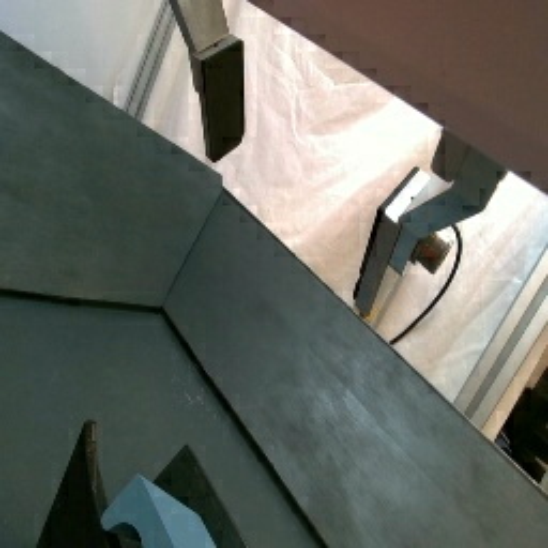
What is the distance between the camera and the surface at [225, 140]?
Maybe 144 millimeters.
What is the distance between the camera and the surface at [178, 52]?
Maybe 834 millimeters.
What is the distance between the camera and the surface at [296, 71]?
Maybe 669 millimeters.
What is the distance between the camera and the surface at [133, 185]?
Maybe 465 millimeters.
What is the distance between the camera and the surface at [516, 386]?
Maybe 430 millimeters.
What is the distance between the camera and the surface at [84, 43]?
Maybe 772 millimeters.
